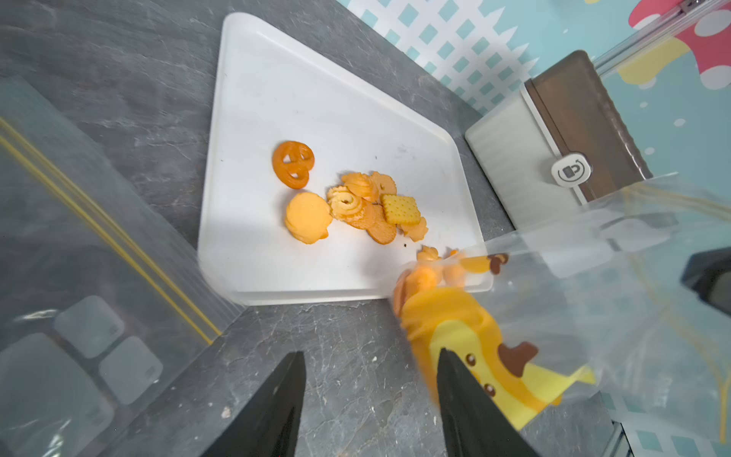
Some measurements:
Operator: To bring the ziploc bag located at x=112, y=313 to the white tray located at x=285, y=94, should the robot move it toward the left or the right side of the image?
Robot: right
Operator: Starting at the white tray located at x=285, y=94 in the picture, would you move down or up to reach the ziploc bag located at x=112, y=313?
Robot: down
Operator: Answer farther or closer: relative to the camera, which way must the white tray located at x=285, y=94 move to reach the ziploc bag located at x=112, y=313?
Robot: closer
